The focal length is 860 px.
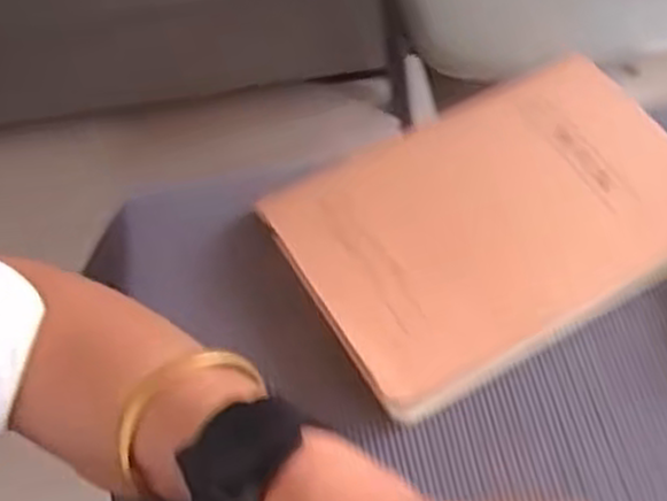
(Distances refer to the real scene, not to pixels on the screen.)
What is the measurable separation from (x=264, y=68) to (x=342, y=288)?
3.342ft

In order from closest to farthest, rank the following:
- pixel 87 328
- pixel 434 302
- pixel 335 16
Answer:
pixel 87 328 → pixel 434 302 → pixel 335 16

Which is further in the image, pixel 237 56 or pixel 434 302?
pixel 237 56

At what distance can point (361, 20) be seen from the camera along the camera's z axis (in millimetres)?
1323

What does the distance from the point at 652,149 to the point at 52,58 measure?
109.1 cm

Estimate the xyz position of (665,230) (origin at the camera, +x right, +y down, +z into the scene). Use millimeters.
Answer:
(162, -10, 401)

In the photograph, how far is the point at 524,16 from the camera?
1.16m

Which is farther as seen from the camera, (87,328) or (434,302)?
(434,302)

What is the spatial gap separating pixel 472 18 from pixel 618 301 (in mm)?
861

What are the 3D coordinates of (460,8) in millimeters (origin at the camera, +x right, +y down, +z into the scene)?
(176, -333, 1174)

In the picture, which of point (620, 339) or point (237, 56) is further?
point (237, 56)

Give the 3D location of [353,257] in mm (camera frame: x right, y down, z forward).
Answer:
(10, 3, 409)

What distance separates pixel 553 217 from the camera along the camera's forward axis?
16.28 inches

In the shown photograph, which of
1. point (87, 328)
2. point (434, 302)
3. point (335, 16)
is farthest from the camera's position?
point (335, 16)

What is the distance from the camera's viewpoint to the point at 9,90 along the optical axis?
137.4 centimetres

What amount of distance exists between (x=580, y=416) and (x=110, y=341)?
192 millimetres

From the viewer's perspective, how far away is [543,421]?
1.192ft

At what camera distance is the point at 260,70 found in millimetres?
1367

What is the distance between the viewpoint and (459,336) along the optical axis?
38.2cm

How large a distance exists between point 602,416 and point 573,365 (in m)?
0.03

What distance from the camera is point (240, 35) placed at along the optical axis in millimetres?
1289

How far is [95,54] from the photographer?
132.3cm

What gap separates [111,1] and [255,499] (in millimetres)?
1104
